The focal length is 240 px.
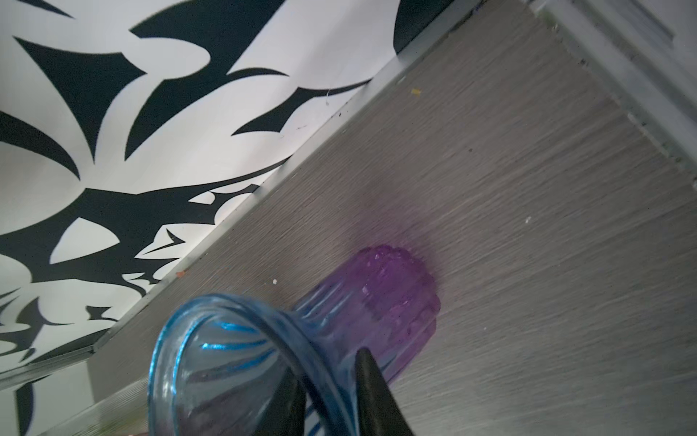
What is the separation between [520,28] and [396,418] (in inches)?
12.64

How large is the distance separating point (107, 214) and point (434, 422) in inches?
17.60

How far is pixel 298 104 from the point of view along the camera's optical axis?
29.4 cm

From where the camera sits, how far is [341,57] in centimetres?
26.3

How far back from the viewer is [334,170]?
0.319 meters

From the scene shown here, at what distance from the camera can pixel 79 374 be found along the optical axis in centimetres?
67.4

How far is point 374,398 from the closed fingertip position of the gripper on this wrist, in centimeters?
3.0

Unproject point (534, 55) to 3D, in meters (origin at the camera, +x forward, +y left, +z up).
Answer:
(0.226, -0.186, 0.145)

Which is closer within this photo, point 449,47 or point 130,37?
point 130,37

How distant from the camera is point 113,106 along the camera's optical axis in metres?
0.207

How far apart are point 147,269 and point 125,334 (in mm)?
213

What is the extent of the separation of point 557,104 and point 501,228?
0.113 metres

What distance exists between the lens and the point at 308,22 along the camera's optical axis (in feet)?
0.720

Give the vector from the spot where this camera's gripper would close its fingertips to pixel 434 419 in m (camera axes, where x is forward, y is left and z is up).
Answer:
(0.159, -0.105, -0.144)

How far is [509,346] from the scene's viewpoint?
22.6 centimetres

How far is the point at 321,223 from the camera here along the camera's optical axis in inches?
12.83

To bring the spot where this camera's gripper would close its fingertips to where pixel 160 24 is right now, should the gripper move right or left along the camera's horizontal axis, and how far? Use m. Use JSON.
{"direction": "left", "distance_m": 0.126}

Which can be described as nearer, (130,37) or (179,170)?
(130,37)

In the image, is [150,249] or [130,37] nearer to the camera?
[130,37]

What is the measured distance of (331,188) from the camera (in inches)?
12.61

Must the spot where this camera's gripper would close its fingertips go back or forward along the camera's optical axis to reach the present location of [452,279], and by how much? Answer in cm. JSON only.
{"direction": "forward", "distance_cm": 15.6}

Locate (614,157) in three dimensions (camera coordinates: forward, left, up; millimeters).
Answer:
(199, -230, 48)

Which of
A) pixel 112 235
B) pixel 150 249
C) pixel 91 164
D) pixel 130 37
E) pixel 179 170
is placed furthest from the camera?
pixel 150 249

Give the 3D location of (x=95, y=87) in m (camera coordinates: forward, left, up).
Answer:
(0.191, 0.188, 0.099)

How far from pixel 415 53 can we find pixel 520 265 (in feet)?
0.793

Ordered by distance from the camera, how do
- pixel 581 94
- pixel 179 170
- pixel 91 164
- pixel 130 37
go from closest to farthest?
pixel 130 37, pixel 581 94, pixel 91 164, pixel 179 170

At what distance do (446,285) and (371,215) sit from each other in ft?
0.354
